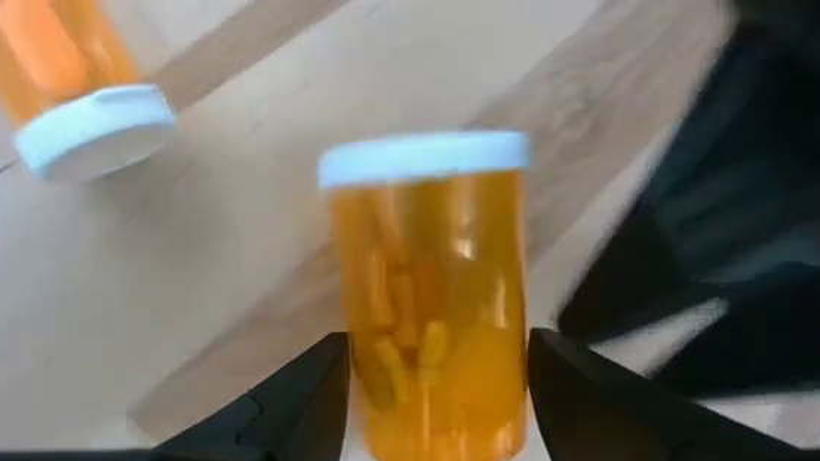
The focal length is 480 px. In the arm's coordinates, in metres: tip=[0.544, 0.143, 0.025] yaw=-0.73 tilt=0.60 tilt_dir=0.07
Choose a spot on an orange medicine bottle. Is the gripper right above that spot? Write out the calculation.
Orange medicine bottle: pixel (430, 310)
Going straight down, the gripper lands at: (443, 348)
Offset right in the picture ≈ -0.011 m
Offset up in the picture ≈ 0.009 m
Picture right, in the arm's axes = (cos(yaw), sin(yaw)) = (cos(-0.73), sin(-0.73)) = (0.745, -0.667)
Picture up, in the arm's axes = (-sin(yaw), cos(yaw)) = (0.667, 0.745)
Move = offset right · picture right + offset up · picture up = -0.011 · (0.745, -0.667) + 0.009 · (0.667, 0.745) = (-0.002, 0.014) m
Target = tip + move = (0.544, 0.143) + (-0.002, 0.014) = (0.542, 0.157) m
Length of the move = √((-0.002)² + 0.014²) = 0.014 m
Lined up (within 0.02 m)? 0.014 < 0.02, so yes
